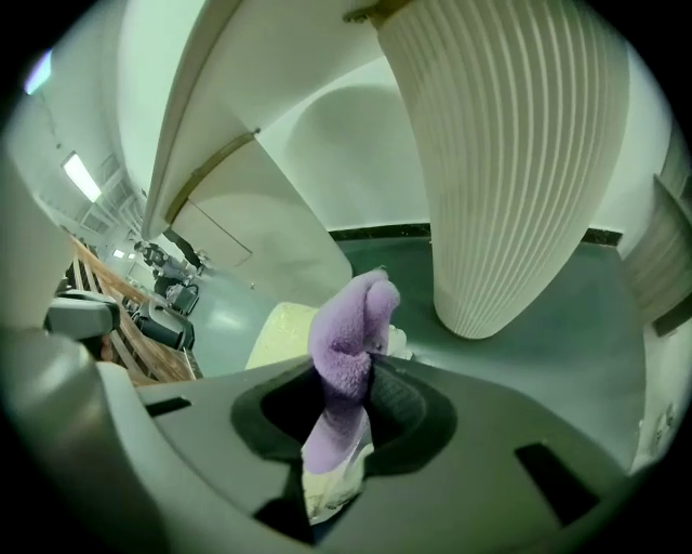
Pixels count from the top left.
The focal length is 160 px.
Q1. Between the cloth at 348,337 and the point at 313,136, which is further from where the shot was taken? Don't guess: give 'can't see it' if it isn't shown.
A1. point at 313,136

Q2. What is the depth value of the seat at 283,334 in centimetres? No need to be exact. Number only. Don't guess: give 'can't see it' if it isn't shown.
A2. 28

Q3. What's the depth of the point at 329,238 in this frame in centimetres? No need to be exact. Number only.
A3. 64

